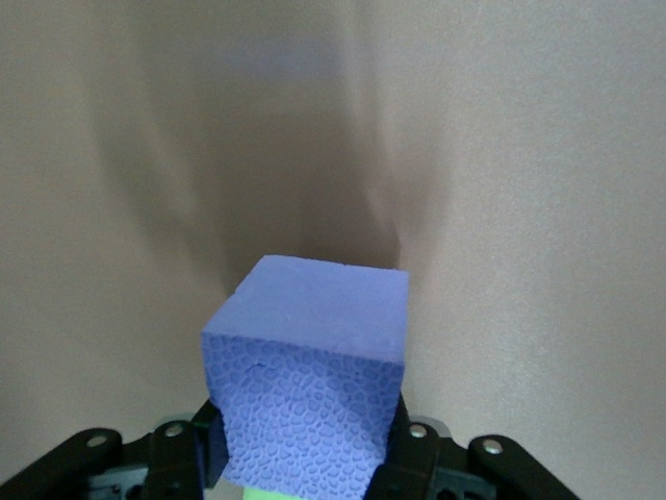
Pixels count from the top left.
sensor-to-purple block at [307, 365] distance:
112 millimetres
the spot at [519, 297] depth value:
168 millimetres
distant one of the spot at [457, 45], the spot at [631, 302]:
the spot at [631, 302]
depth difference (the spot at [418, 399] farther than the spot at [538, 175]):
48 millimetres
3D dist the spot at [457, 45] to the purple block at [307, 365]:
117 millimetres
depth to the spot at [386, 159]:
157 millimetres
